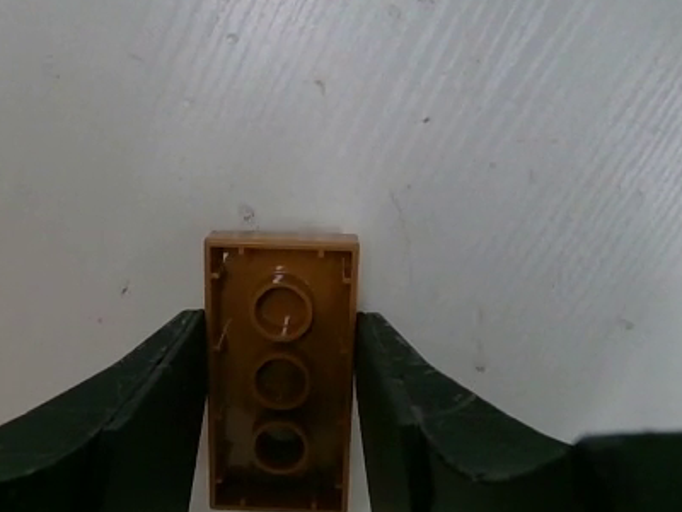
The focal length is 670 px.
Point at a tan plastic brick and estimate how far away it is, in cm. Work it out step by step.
Pixel: (282, 290)
Endpoints: (281, 234), (281, 509)
Size in pixels = 509 - 234 = 275 px
True size ~ 5.9 cm
Distance from the camera = focal length * true size / size in pixels = 670 * 5.9 / 275 = 14.4 cm
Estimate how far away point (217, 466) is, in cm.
14.2
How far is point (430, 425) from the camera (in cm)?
8.2
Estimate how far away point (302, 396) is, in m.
0.136
